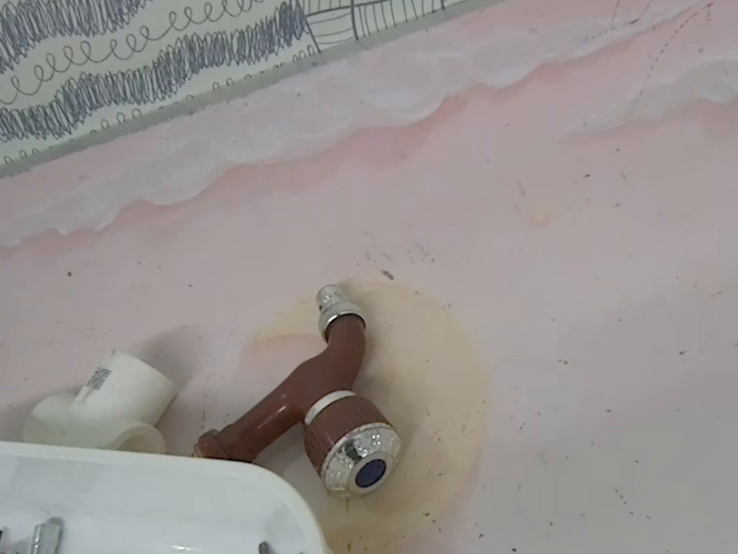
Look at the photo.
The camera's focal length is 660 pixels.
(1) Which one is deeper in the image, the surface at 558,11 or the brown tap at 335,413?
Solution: The surface at 558,11
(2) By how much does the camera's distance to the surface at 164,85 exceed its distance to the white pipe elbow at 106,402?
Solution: 0.206 m
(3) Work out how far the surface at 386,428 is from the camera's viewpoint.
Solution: 0.291 m
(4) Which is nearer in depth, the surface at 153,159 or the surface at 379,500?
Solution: The surface at 379,500
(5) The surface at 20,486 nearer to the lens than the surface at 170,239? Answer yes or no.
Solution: Yes
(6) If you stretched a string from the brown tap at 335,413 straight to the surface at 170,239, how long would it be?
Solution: 0.204 m
